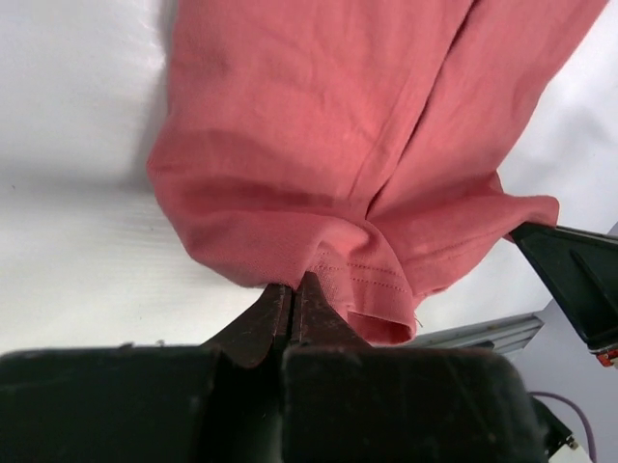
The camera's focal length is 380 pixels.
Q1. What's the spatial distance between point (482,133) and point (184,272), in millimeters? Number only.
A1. 199

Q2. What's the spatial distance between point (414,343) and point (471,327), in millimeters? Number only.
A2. 132

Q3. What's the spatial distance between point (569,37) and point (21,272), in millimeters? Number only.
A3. 314

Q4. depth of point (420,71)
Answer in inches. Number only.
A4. 7.2

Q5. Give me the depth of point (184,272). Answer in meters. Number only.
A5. 0.187

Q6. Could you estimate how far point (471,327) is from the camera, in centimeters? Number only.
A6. 50.0

